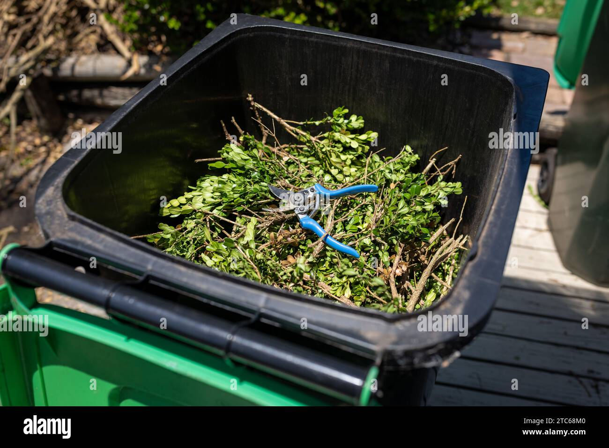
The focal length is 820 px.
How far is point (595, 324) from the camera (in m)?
1.780
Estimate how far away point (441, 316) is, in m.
0.927
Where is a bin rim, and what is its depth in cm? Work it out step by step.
Pixel: (269, 299)
Endpoints: (35, 208), (510, 230)
Size in the image = sqrt((510 - 35)^2 + (230 - 208)^2) = 476 px
Real size: about 57.6 cm
Depth = focal length * real size / size in the image = 820 * 57.6 / 476 = 99.2 cm
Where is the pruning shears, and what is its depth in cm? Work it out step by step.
Pixel: (314, 204)
Endpoints: (268, 188), (359, 253)
Size in the image = sqrt((359 - 268)^2 + (253 - 188)^2) = 112 px
Real size: about 17.7 cm
Depth = focal length * real size / size in the image = 820 * 17.7 / 112 = 129.6 cm
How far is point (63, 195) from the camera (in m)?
1.057
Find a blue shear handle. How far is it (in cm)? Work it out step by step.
Pixel: (346, 190)
Endpoints: (317, 192), (378, 189)
Size in the image = sqrt((378 - 317)^2 + (192 - 189)^2) = 61 px
Real size: about 9.8 cm
Depth = focal length * real size / size in the image = 820 * 9.8 / 61 = 131.7 cm
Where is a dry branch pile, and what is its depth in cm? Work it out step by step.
Pixel: (352, 220)
Endpoints: (170, 201), (464, 237)
Size in the image = sqrt((464 - 170)^2 + (237 - 201)^2) = 296 px
Real size: about 46.8 cm
Depth = focal length * real size / size in the image = 820 * 46.8 / 296 = 129.6 cm
